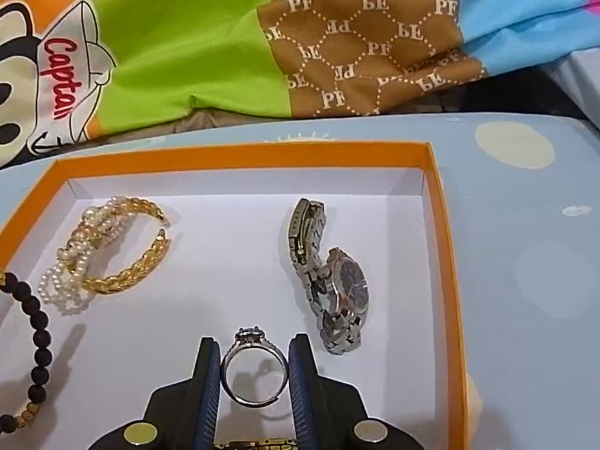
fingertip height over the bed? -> about 22 millimetres
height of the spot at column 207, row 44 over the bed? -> about 44 millimetres
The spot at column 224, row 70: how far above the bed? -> about 25 millimetres
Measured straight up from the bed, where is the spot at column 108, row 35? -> about 64 millimetres
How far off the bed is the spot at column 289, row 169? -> about 16 millimetres
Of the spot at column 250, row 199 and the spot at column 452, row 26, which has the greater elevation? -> the spot at column 452, row 26
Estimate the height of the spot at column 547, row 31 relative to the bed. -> about 48 millimetres
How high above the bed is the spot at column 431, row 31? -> about 44 millimetres
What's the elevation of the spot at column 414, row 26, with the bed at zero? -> about 47 millimetres
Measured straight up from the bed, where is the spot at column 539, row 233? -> about 0 millimetres
